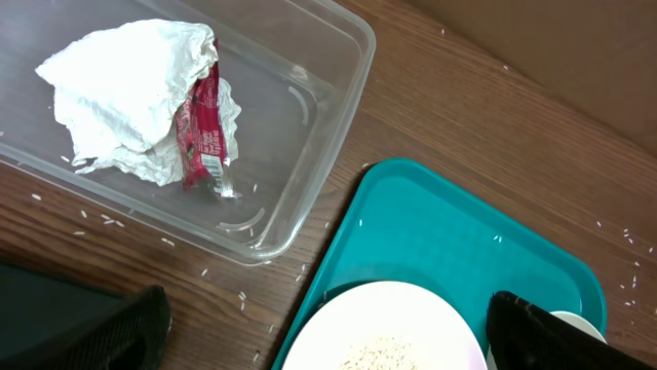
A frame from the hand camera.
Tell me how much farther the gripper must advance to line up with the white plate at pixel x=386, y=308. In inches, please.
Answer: 5.6
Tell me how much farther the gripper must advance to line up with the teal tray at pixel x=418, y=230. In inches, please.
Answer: 8.1
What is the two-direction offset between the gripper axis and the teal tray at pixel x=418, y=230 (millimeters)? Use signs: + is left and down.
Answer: -88, 112
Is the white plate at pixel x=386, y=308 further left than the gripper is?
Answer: No
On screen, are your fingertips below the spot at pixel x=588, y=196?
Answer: Yes
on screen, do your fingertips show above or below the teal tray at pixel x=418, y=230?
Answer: Below
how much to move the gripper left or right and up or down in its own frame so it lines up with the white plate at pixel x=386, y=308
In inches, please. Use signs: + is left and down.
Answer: -2.0, 5.9
